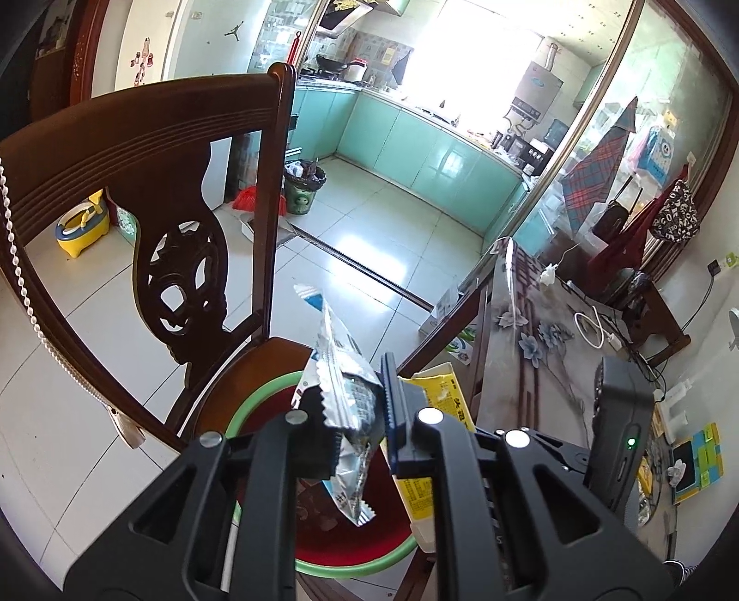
Would you say pixel x=579, y=244 sits under 70 cm away from the camera? True or false?
False
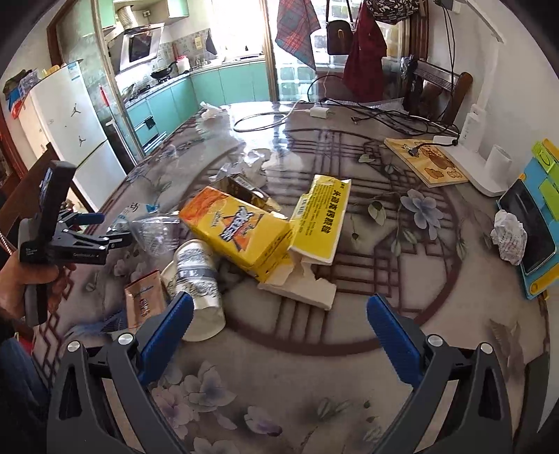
Would you say pixel x=233, y=224 sits under 11 cm away from the camera? True or false?
False
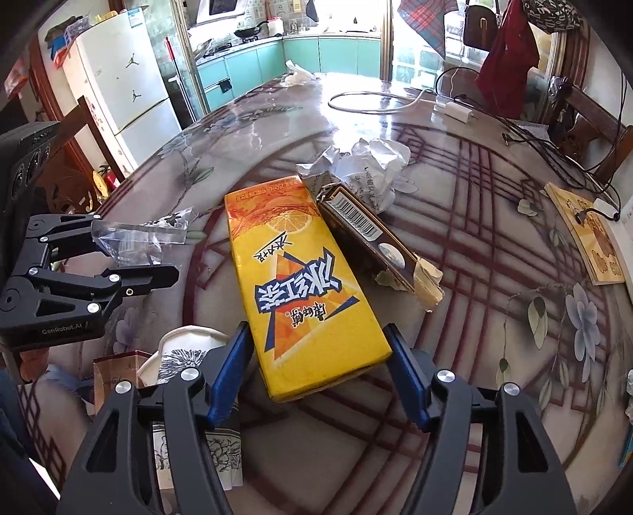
Would you say pixel x=400, y=95 sits under 60 cm away from the camera? True or false?
True
